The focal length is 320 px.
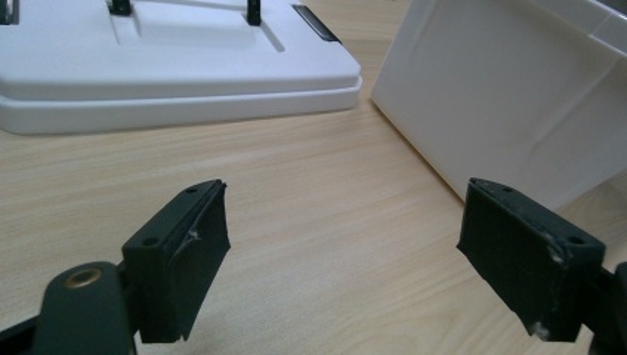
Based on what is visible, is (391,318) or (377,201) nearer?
(391,318)

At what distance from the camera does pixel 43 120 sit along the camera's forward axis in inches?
6.81

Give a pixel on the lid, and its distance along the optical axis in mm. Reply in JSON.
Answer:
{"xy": [147, 67], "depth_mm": 194}

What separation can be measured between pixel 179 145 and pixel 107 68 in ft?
0.189

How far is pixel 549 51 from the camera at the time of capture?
0.576ft

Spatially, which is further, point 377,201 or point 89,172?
point 377,201

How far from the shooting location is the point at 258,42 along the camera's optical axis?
25.4cm

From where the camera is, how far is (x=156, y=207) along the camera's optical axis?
170 mm

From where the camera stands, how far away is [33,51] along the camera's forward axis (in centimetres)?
17.5

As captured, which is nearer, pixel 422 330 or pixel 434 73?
pixel 422 330

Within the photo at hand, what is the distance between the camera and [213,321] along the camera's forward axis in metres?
0.142

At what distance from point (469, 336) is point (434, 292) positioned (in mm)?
28

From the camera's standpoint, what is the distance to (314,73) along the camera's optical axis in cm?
24.4

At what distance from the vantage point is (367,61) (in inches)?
13.90

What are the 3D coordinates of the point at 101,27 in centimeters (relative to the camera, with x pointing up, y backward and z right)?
(9.8, -20.7, -13.8)

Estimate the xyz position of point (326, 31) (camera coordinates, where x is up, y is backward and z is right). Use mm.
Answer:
(136, -297, 11)

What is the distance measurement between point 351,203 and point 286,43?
0.472ft
